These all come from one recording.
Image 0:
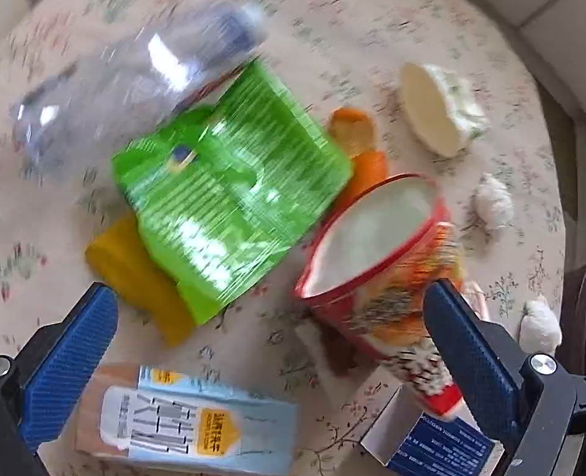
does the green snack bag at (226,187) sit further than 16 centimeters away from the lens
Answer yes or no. Yes.
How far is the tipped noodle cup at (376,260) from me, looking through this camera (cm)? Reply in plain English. Close to 16.8 centimeters.
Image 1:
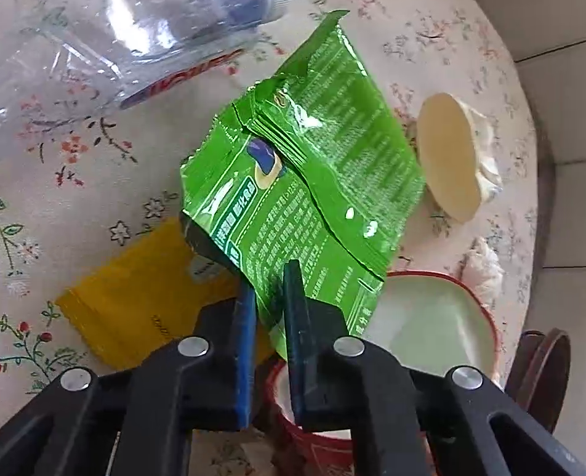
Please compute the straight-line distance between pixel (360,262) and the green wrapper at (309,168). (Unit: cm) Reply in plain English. It's about 4.2 centimeters.
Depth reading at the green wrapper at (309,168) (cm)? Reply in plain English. Maybe 13.9 centimeters.
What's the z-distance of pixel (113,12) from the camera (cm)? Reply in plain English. Around 9.9 centimeters.
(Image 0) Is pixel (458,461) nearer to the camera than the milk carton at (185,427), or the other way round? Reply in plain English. The closer one is the milk carton at (185,427).
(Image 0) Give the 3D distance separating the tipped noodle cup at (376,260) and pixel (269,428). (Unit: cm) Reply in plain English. Looks like 11.2 centimeters.
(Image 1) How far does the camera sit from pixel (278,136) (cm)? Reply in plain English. Roughly 13.2 centimeters from the viewpoint.
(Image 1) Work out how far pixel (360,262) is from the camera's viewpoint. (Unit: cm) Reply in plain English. It's roughly 14.9 centimeters from the lens.
